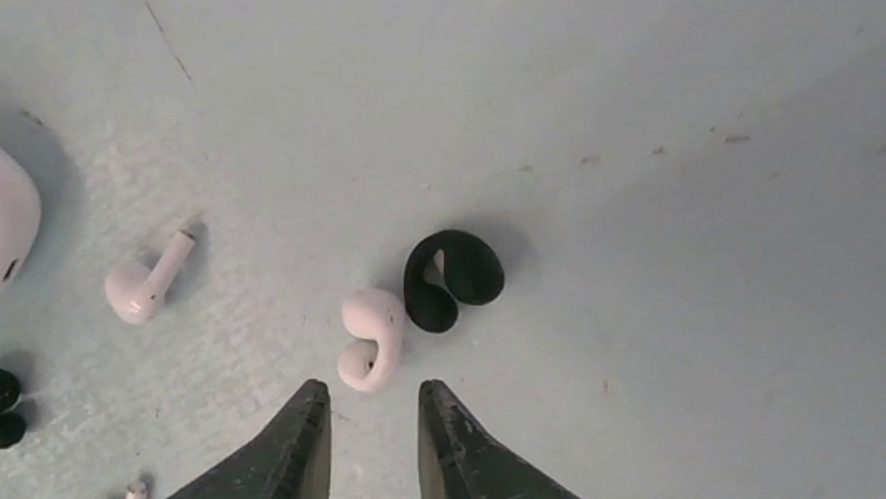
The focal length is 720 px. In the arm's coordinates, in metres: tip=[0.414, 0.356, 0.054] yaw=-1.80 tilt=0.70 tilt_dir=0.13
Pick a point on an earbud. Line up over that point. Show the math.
Earbud: at (371, 312)
Going straight down, the gripper lands at: (423, 334)
Offset right in the image ≈ -0.010 m
Offset up in the image ≈ 0.008 m
Image right, in the arm's axes = (cos(yaw), sin(yaw)) = (cos(-1.80), sin(-1.80)) = (-0.227, -0.974)
Image up, in the arm's axes = (-sin(yaw), cos(yaw)) = (0.974, -0.227)
Move = offset right * image right + offset up * image up = -0.010 * (-0.227, -0.974) + 0.008 * (0.974, -0.227) = (0.010, 0.008) m
Target = tip + move = (0.414, 0.356) + (0.010, 0.008) = (0.424, 0.364) m
Distance to move = sqrt(0.010^2 + 0.008^2) = 0.013 m
Lined up before the move (within 0.02 m)? 0.013 < 0.02, so yes
